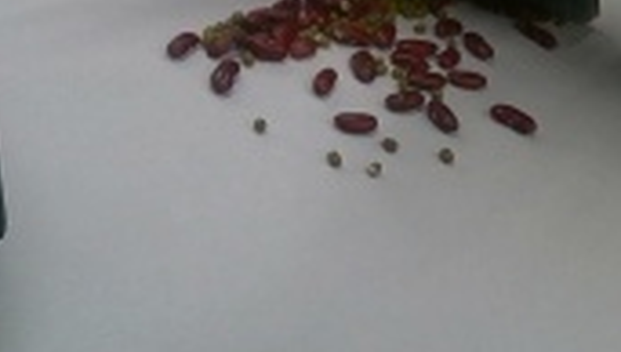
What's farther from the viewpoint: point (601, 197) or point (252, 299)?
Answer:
Point (601, 197) is the farther one.
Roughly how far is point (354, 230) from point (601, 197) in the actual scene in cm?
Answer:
About 9.6 cm apart.
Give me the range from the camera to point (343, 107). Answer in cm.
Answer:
Depth: 28.0 cm.
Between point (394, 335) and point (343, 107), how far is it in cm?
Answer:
About 9.3 cm, straight-line.
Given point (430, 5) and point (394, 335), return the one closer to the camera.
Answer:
Looks like point (394, 335).
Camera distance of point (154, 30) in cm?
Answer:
The depth is 28.8 cm.
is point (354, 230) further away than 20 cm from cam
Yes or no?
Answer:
yes
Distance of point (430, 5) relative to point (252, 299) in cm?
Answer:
My estimate is 18.1 cm.
